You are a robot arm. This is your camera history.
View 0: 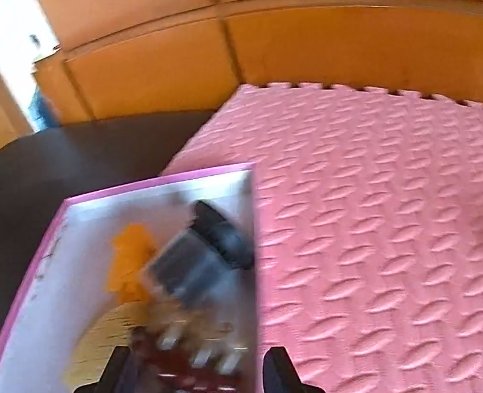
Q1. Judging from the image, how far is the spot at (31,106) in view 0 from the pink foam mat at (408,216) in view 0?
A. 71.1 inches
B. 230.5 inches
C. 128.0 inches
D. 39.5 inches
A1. D. 39.5 inches

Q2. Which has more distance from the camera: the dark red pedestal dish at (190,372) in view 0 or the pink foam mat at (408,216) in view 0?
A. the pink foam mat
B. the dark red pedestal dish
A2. A. the pink foam mat

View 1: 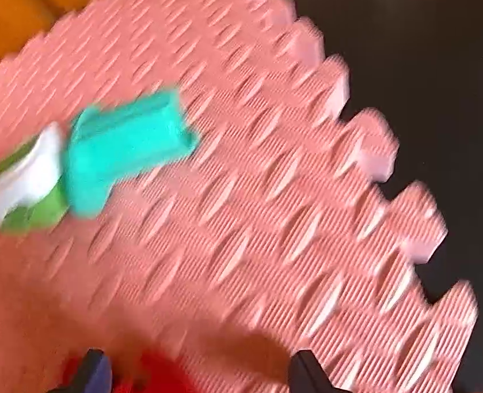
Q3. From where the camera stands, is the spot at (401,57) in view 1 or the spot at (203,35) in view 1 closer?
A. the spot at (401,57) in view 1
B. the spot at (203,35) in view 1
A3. A. the spot at (401,57) in view 1

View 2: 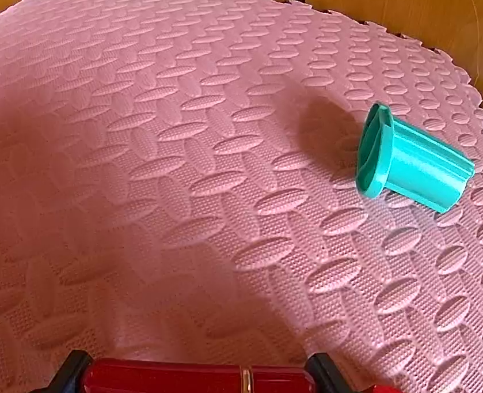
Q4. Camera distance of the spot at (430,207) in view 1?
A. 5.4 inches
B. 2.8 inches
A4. A. 5.4 inches

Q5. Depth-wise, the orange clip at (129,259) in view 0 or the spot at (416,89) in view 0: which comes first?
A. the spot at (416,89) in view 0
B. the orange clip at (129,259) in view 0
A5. B. the orange clip at (129,259) in view 0

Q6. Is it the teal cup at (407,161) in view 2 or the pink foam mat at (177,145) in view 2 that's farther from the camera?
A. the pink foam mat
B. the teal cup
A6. A. the pink foam mat

